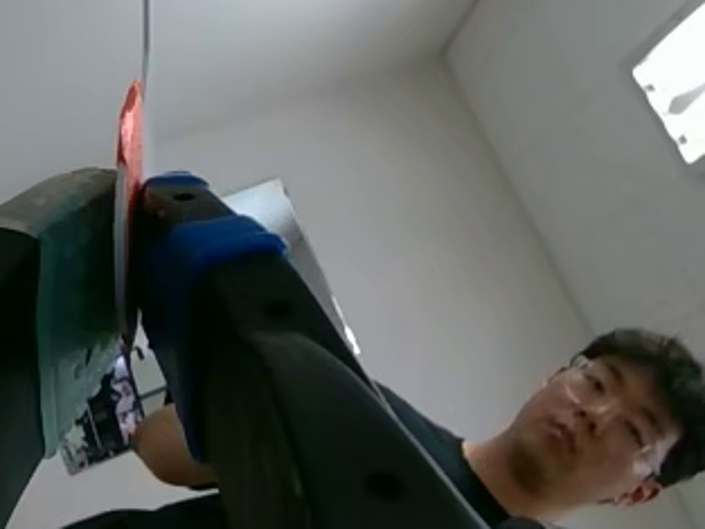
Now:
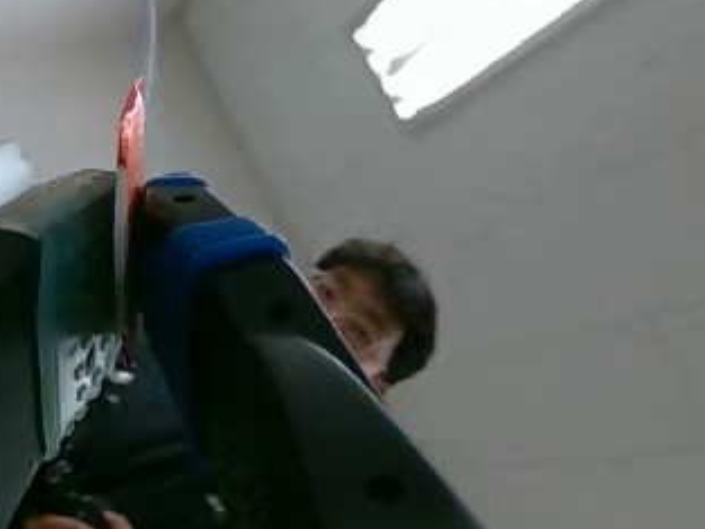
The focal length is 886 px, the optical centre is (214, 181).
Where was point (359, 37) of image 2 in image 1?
[638, 73]
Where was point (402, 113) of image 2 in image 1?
[687, 156]
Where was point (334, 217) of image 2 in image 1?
[610, 270]
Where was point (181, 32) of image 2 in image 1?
[445, 69]
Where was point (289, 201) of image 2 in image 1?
[559, 244]
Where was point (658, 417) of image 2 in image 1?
out of view
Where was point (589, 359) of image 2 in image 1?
out of view
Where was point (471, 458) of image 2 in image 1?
out of view
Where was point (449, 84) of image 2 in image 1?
out of view
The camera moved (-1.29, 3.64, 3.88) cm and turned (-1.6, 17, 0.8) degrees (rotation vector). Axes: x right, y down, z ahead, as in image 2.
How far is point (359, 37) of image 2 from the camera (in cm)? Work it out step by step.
In image 1: (638, 73)
Lens distortion: small
With the camera's turn undone = (638, 73) rotated by (1.6, -17, -0.8) degrees = (347, 55)
Disparity in y = 55 - 37 = 18 px
Pixels from centre = 55 - 181 = -126 px
Depth = (focal length · move down - pixels from centre · move ahead) / disparity = (886 · 3.64 - (-126) · 3.88) / 18 = (3225.04 - (-488.88)) / 18 = 3713.92 / 18 = 206.3 cm
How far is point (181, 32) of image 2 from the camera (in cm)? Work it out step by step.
In image 1: (445, 69)
Lens distortion: small
With the camera's turn undone = (445, 69) rotated by (1.6, -17, -0.8) degrees = (176, 46)
Disparity in y = 46 - 32 = 14 px
Pixels from centre = 46 - 181 = -135 px
Depth = (focal length · move down - pixels from centre · move ahead) / disparity = (886 · 3.64 - (-135) · 3.88) / 14 = (3225.04 - (-523.8)) / 14 = 3748.84 / 14 = 267.8 cm
